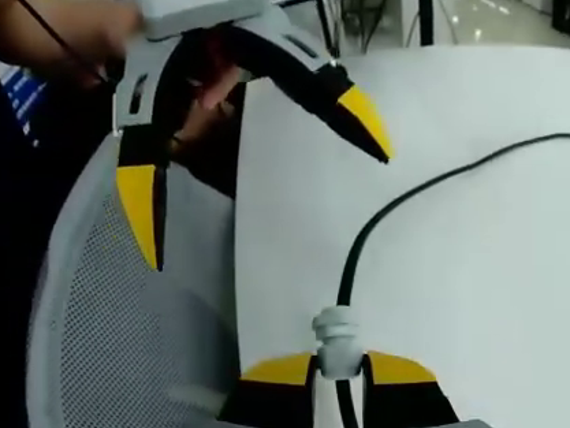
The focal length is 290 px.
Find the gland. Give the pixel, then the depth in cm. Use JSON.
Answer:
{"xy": [335, 341], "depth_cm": 11.4}

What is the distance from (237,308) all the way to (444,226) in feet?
0.713

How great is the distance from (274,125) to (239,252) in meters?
0.196

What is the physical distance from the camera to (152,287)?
248 mm

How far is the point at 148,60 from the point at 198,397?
27.9 centimetres

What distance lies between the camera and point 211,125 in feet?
2.213

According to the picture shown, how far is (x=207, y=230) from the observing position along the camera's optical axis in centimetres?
31.1

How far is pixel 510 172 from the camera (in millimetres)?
254

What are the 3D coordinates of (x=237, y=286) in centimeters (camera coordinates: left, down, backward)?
(4.9, 7.2, -28.2)

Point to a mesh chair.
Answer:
[111, 338]

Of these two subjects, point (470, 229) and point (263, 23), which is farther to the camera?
point (470, 229)

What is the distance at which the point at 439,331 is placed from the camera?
20.2 centimetres

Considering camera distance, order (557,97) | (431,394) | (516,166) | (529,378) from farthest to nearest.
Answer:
(557,97)
(516,166)
(529,378)
(431,394)

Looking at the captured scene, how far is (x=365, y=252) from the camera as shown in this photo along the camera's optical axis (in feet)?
0.857

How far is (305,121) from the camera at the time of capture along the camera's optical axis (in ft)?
1.269

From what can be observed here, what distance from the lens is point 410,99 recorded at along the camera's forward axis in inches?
14.13

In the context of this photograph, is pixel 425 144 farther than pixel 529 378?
Yes

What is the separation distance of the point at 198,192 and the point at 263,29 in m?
0.205

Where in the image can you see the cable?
(421,188)

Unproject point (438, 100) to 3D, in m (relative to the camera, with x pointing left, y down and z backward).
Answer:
(-0.211, -0.163, -0.344)
